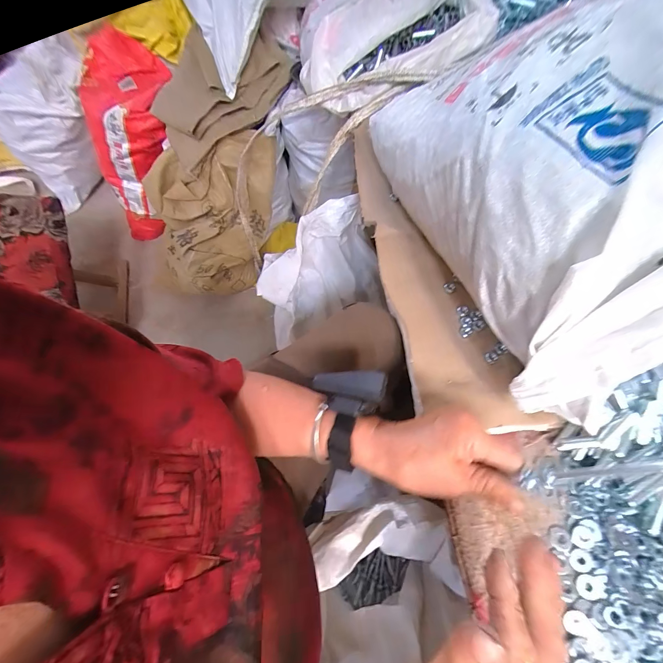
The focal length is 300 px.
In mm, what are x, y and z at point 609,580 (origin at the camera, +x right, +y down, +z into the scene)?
(248, 221, 270)

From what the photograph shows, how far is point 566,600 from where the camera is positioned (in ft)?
0.88

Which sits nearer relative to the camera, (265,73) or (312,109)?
(312,109)

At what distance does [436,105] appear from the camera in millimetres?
374

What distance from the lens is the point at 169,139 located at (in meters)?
0.70

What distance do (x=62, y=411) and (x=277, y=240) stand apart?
3.057 feet

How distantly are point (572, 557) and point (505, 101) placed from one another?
0.43 meters

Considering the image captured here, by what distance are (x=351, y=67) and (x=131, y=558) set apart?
0.79 metres

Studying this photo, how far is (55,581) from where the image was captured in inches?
5.39

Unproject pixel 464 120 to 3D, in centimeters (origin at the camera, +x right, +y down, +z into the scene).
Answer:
(13.8, -21.7, 30.7)

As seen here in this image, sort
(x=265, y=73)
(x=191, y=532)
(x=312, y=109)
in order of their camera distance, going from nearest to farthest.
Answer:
(x=191, y=532) → (x=312, y=109) → (x=265, y=73)

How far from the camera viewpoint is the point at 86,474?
0.527 feet

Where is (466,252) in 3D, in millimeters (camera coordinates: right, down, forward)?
(141, -82, 312)

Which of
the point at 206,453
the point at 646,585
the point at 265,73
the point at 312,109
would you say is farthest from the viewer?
the point at 265,73

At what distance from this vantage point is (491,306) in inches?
11.60

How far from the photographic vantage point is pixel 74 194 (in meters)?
1.05

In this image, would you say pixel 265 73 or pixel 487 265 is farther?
pixel 265 73

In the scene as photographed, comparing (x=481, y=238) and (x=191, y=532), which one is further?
(x=481, y=238)

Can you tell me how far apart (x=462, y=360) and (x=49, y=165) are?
135.3cm

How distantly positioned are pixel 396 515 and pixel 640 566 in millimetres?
260

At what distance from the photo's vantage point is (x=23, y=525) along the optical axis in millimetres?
135

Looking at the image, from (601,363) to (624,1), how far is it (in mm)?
297

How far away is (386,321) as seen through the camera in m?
0.39
